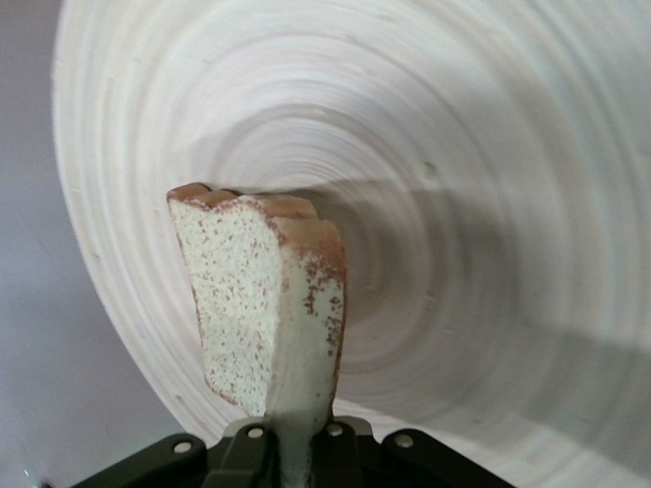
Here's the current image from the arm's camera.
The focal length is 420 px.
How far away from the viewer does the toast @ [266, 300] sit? around 146mm
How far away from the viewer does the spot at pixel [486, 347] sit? around 147mm
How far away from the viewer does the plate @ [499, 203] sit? around 128mm
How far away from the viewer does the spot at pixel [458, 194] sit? around 134mm
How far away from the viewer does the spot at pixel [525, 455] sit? around 154mm
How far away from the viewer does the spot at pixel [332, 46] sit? around 140mm
